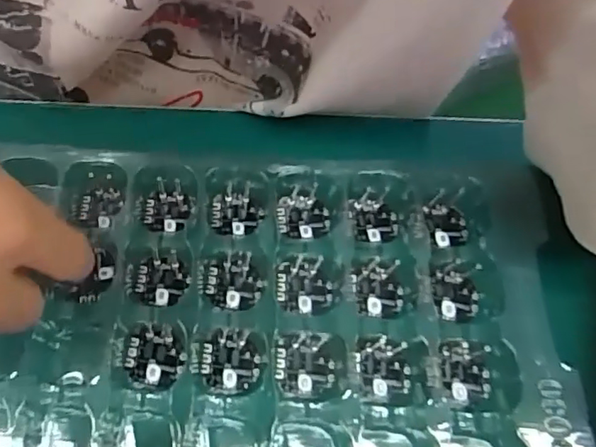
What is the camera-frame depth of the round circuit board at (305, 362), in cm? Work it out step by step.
Opposite edges: (273, 366), (345, 366)
Physical size across the line of sight ≈ 3.0 cm
Size in the image = 345 − 273 = 72 px
Focal length ≈ 550 px
Distance from the camera = focal length × physical size / size in the image = 550 × 3.0 / 72 = 22.9 cm
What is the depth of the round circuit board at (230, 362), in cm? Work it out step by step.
Opposite edges: (230, 328), (230, 397)
Physical size across the line of sight ≈ 2.9 cm
Size in the image = 397 − 328 = 69 px
Distance from the camera = focal length × physical size / size in the image = 550 × 2.9 / 69 = 23.1 cm
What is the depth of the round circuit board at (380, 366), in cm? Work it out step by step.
Opposite edges: (382, 335), (382, 405)
Physical size across the line of sight ≈ 2.9 cm
Size in the image = 405 − 335 = 70 px
Distance from the camera = focal length × physical size / size in the image = 550 × 2.9 / 70 = 22.8 cm
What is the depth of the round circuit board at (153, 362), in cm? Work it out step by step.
Opposite edges: (153, 323), (153, 392)
Physical size across the line of sight ≈ 2.9 cm
Size in the image = 392 − 323 = 69 px
Distance from the camera = focal length × physical size / size in the image = 550 × 2.9 / 69 = 23.1 cm
